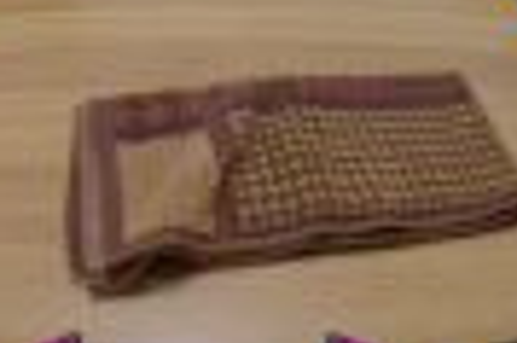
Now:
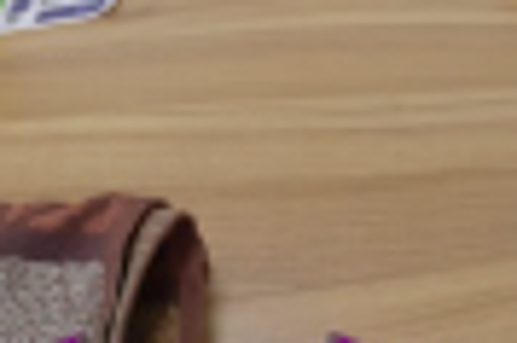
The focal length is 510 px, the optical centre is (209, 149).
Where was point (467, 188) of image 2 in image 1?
[442, 57]
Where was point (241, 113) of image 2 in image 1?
[295, 12]
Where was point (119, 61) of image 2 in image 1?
out of view
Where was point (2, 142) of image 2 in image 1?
[123, 20]
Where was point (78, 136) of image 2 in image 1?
[184, 18]
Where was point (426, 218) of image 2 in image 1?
[420, 66]
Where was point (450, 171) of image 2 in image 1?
[430, 48]
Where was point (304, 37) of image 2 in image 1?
out of view
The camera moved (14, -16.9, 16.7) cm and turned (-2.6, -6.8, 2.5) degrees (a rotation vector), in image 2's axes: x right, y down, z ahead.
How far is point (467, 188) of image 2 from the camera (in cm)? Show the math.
Same point in image 1: (442, 57)
Lens distortion: too large to triangulate
Estimated depth ≈ 32.5 cm
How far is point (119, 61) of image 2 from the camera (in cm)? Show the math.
Same point in image 1: out of view, so can't triangulate
Estimated depth ≈ 47.7 cm
